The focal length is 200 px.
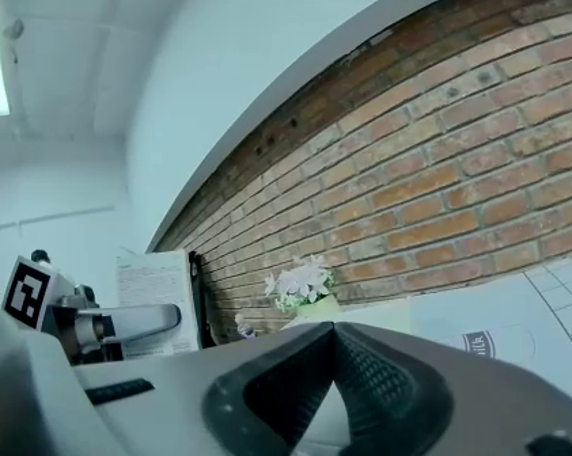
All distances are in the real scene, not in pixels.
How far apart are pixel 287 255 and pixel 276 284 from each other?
22.6 centimetres

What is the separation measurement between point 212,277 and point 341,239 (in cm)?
98.6

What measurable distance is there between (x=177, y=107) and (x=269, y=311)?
45.95 inches

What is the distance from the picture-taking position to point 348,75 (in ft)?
1.601

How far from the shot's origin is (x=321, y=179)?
0.615m

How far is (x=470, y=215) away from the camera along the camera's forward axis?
1.130ft

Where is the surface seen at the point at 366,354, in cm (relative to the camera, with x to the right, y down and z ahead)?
(2.9, 5.0, 6.8)

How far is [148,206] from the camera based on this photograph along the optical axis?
1696mm

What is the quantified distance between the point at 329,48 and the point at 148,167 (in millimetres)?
1680

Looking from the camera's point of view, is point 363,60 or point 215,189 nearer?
point 363,60

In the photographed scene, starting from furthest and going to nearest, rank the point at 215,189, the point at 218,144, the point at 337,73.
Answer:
the point at 215,189 → the point at 218,144 → the point at 337,73

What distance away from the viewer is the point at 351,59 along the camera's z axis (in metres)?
0.470

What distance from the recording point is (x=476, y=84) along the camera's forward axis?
27.5 cm

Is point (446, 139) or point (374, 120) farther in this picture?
point (374, 120)

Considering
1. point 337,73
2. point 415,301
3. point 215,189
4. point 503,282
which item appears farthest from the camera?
point 215,189

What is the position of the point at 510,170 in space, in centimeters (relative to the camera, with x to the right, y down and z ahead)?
(46.6, -12.7, 26.6)

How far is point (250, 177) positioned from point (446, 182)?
71.0 cm

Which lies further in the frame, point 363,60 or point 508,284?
point 363,60

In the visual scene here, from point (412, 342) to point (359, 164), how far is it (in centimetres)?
52.8

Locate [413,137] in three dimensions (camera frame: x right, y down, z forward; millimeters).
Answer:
(300, -223, 407)

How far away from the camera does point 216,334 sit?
1510mm

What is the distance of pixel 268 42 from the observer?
1.647 feet

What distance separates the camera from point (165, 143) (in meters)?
1.192
